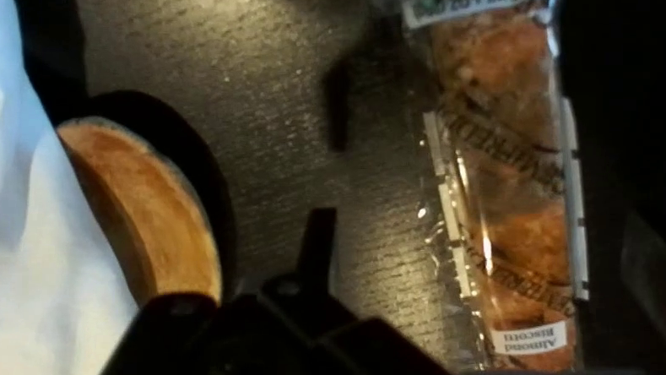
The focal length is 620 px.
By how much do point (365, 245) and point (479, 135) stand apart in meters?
0.067

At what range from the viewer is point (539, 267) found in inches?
6.21

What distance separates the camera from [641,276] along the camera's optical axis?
15.0 centimetres

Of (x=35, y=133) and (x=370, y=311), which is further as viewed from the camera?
(x=370, y=311)

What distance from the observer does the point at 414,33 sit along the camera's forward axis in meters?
0.131

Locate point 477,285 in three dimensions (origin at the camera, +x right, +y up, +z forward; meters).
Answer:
(0.038, -0.026, 0.163)

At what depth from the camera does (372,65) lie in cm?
15.8

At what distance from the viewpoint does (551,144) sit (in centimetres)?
14.0

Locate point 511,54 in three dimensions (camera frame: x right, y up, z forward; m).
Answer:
(0.038, 0.028, 0.129)

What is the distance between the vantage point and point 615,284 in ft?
0.619

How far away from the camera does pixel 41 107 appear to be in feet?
0.549

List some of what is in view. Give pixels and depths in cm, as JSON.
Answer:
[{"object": "chocolate", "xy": [515, 179], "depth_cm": 14.4}]

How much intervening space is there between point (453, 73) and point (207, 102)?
0.072m

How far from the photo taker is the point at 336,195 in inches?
7.24

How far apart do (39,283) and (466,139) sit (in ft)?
0.411

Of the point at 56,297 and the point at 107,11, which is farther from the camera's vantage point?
the point at 56,297

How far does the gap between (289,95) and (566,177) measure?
75 mm

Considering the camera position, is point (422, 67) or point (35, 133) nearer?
point (422, 67)
